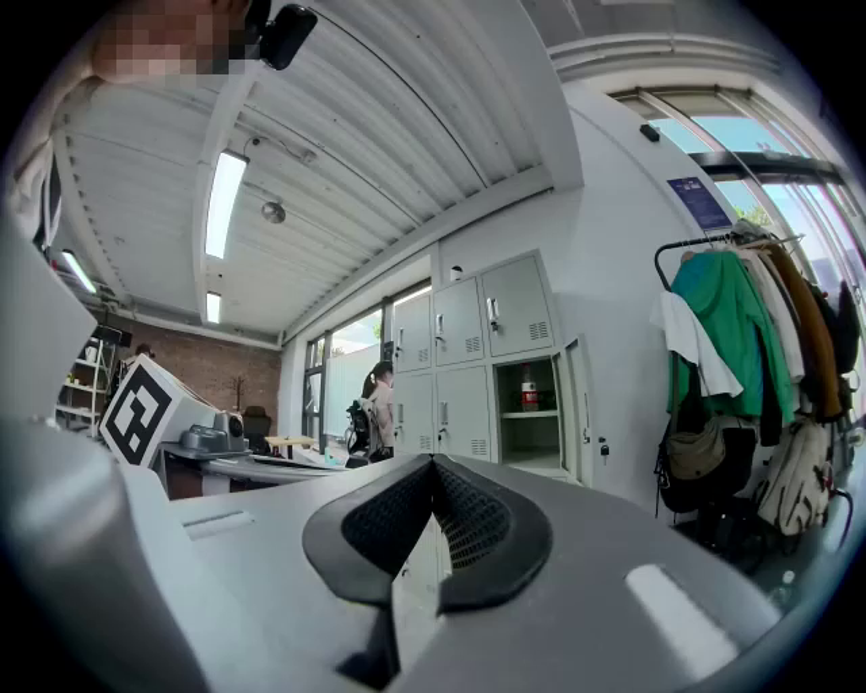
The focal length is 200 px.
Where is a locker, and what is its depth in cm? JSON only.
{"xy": [518, 318], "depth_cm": 80.0}
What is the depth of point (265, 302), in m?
2.60
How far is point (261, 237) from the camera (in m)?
1.54
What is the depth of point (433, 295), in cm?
110.0
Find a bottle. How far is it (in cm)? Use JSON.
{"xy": [528, 389], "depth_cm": 81.3}
